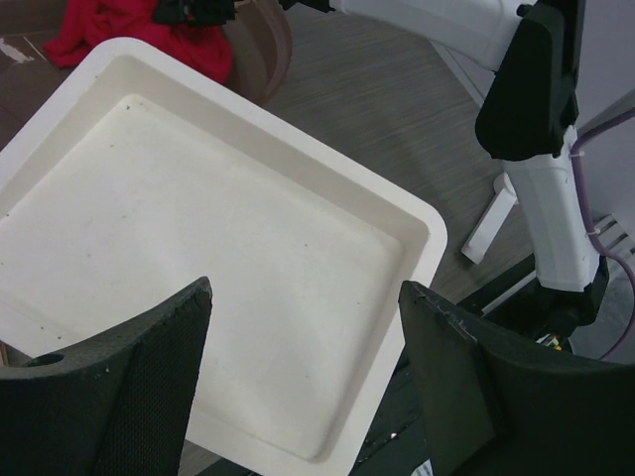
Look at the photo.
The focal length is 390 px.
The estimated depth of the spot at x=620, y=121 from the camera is 0.497 metres.
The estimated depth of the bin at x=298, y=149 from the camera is 0.264 metres.
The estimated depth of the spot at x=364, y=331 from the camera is 0.267 metres.
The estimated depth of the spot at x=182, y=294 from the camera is 0.125 metres.
